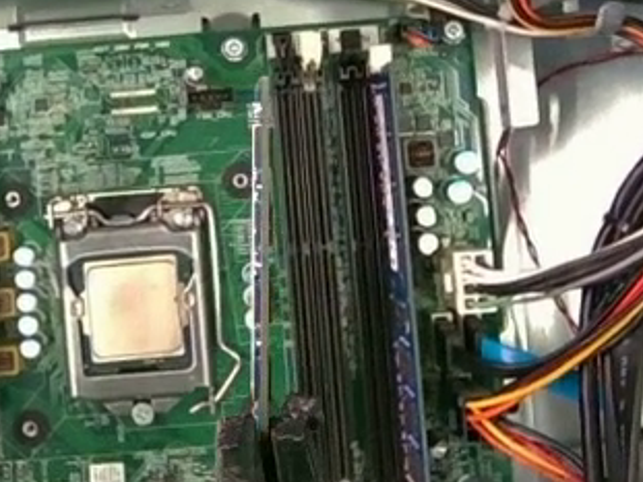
Prompt: Sliding the motherboard at column 67, row 253 straight sideways out of the frame, which way is the longer trip, right or left?
Response: right

Prompt: Right or left: which direction should I push the CPU socket to close its gap with the photo's centre line?
Response: right

